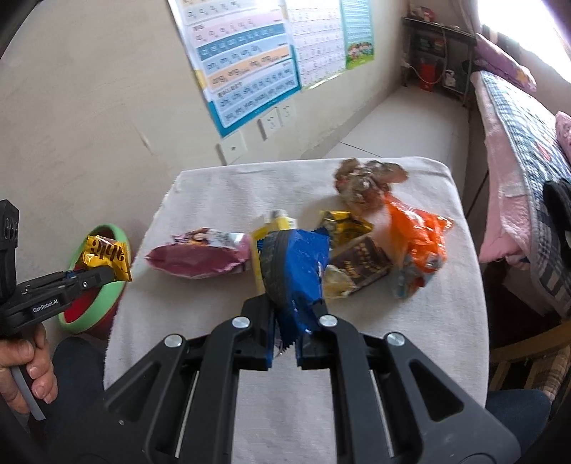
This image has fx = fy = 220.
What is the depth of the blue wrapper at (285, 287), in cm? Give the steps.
Actual span ≈ 2.5 cm
Edges: (264, 288), (322, 287)
Span in the image = sqrt((322 - 264)^2 + (288 - 287)^2) = 58 px
Distance = focal length * actual span / span in the image = 220 * 2.5 / 58 = 9.5 cm
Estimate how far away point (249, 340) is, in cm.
7.0
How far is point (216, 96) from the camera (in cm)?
51.0
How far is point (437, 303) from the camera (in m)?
0.203
